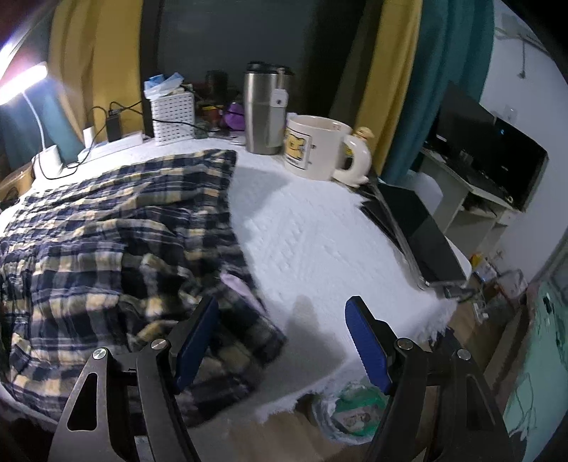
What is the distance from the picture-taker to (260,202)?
0.839 ft

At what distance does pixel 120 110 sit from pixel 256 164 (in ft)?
1.34

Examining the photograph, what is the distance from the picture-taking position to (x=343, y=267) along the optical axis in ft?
0.63

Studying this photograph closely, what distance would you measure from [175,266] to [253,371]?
99mm

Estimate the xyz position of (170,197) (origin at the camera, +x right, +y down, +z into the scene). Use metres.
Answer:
(-0.114, -0.047, 0.201)

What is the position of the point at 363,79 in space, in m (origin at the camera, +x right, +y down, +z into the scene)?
(0.241, -0.482, 0.478)

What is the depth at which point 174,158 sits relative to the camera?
289 millimetres

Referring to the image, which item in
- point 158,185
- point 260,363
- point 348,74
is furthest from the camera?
point 348,74

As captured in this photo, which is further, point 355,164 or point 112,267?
point 355,164

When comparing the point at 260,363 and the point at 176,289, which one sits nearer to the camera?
the point at 260,363

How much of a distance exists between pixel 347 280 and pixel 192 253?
13.2cm

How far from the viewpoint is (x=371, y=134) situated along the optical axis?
24.8 cm

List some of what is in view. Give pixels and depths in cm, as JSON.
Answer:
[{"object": "bin", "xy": [355, 409], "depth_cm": 44.8}, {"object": "pants", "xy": [107, 227], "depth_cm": 15.0}, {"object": "closed laptop", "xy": [419, 227], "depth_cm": 21.7}, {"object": "bare cover", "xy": [320, 231], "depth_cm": 22.6}, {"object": "steel tumbler", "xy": [261, 114], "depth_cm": 31.3}, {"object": "white basket", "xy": [174, 117], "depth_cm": 37.4}]

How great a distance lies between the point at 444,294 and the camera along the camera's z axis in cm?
16.5

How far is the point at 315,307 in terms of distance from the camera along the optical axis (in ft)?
0.53

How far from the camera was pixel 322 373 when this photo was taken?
0.406 feet

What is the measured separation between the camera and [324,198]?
276mm

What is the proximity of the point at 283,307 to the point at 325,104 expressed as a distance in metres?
0.67
